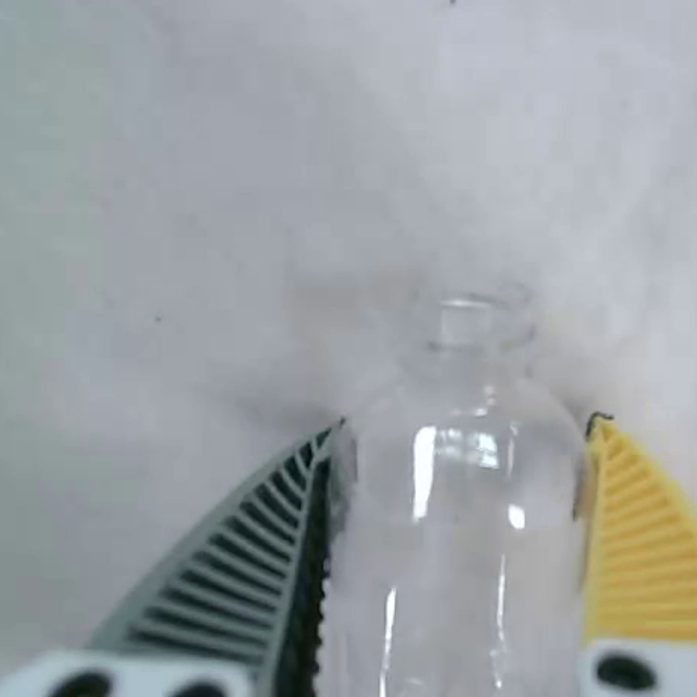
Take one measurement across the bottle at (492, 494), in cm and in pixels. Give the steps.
Actual size ≈ 4.1 cm
Endpoints: (330, 487), (581, 498)
Size in the image = √((581 − 330)² + (498 − 487)²) = 251 px
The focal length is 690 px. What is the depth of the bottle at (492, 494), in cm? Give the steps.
Distance from the camera = focal length × actual size / size in the image = 690 × 4.1 / 251 = 11.3 cm
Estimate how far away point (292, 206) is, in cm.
11.3
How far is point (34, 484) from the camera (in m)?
0.136
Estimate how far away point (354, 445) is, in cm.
11.1
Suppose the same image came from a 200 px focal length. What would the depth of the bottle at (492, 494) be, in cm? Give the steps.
Distance from the camera = focal length × actual size / size in the image = 200 × 4.1 / 251 = 3.3 cm
